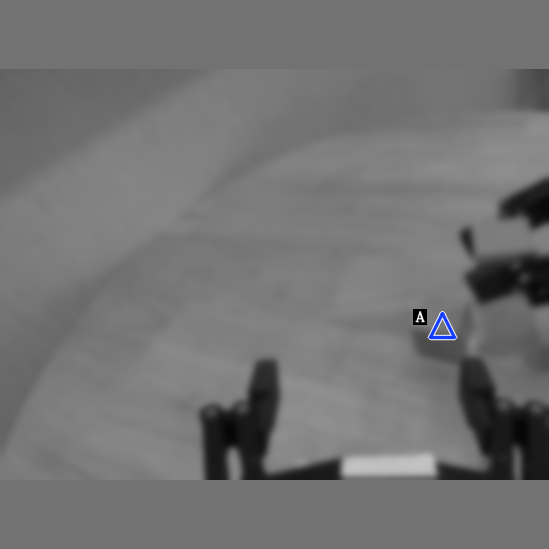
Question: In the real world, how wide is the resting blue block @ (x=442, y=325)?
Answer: 4 centimeters

